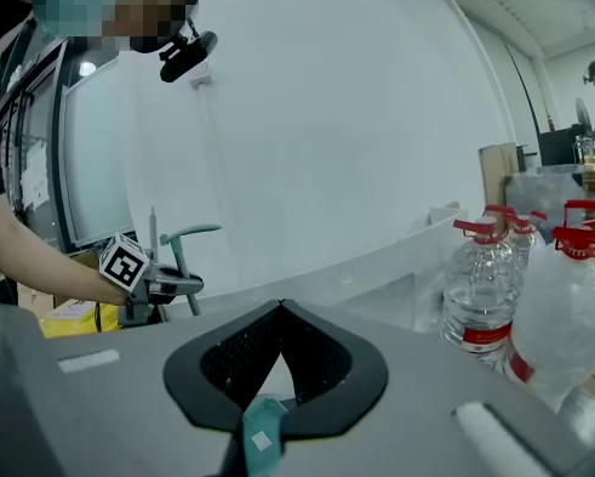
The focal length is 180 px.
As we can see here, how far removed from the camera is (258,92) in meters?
0.518

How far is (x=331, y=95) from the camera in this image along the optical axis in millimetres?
559

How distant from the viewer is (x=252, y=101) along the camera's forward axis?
20.57 inches

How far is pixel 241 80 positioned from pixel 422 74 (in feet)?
2.870

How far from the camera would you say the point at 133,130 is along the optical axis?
457 millimetres

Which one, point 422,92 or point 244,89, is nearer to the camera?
point 244,89

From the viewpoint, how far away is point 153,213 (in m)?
0.441

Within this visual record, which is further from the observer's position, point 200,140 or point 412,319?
point 412,319

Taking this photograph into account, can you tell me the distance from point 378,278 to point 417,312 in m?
0.256

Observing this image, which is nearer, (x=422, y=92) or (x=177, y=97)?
(x=177, y=97)

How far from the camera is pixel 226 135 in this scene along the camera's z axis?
537 mm

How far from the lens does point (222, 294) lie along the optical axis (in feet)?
1.469

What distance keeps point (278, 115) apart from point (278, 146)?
114mm

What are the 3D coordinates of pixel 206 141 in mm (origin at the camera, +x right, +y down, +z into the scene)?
(-317, -333, 530)

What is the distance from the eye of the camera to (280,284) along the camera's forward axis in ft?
1.498

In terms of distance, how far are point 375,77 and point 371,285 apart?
0.814 meters

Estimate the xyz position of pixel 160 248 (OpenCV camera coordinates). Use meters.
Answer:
(-0.500, 0.050, 0.570)

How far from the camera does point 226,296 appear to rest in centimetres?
44.9

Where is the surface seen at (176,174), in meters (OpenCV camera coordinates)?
(-0.429, -0.218, 0.536)

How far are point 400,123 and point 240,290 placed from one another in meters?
0.863

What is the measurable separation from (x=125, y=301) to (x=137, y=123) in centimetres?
65.7
